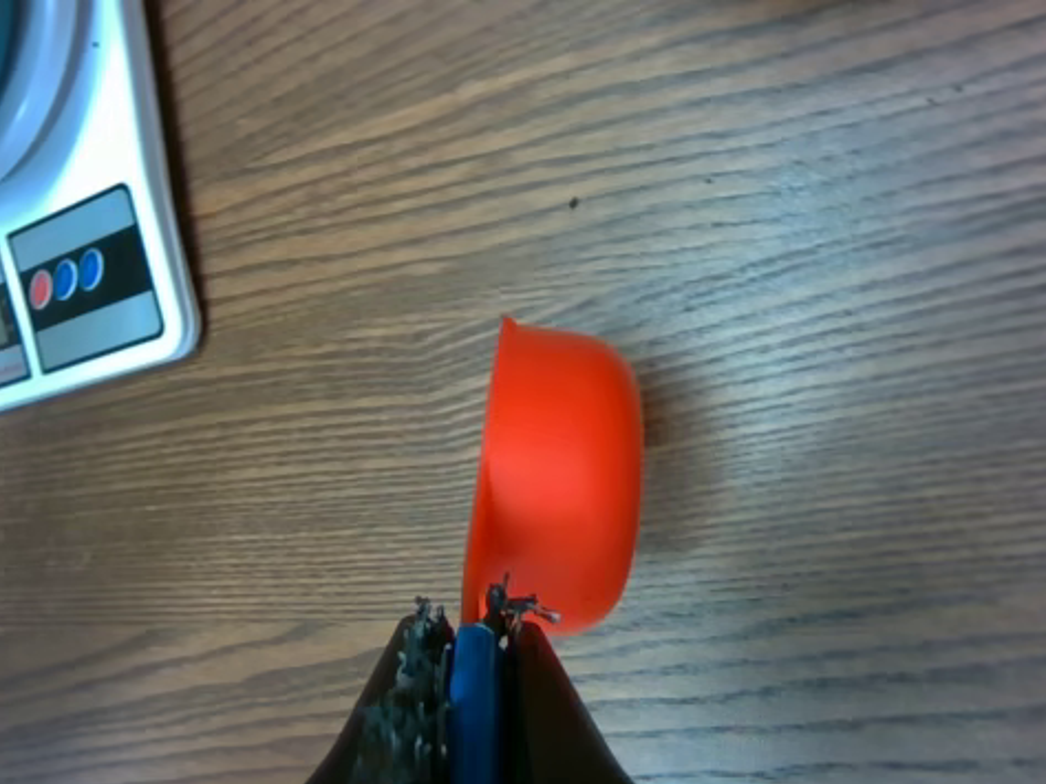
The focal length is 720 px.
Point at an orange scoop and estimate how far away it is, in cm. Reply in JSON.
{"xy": [554, 522], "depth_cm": 12.0}
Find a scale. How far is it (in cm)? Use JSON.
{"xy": [36, 255], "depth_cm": 27.0}
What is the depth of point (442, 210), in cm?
22.5
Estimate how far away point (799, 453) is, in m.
0.185
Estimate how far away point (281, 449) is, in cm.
25.0
